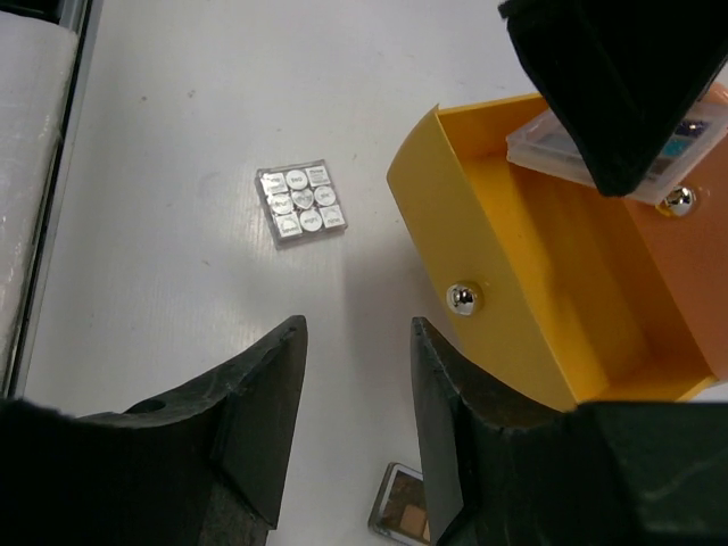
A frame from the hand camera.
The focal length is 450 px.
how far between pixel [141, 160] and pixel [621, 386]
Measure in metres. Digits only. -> 0.414
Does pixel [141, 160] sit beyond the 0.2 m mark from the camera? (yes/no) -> Yes.
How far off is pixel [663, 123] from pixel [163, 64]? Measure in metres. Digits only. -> 0.412
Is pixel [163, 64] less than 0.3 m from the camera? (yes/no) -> No.
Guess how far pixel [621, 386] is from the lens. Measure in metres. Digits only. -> 0.318
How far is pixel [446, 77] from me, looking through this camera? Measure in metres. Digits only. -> 0.517
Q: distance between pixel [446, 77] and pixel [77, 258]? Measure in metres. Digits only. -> 0.418
